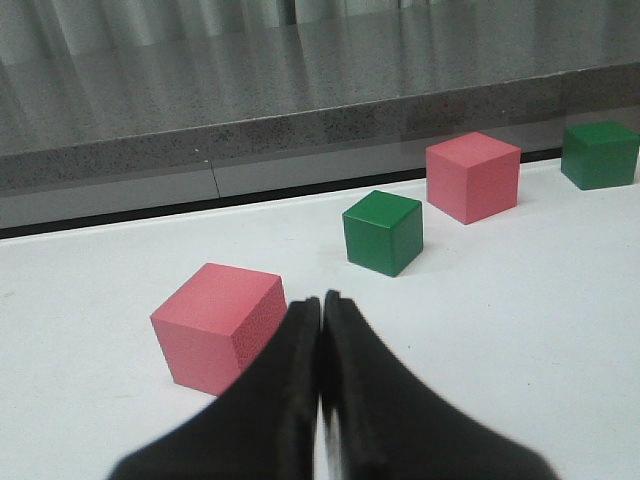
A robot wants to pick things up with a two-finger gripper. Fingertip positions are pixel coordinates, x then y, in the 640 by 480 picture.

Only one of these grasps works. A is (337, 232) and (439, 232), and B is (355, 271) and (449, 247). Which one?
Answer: A

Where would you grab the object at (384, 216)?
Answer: [[343, 254], [429, 228]]

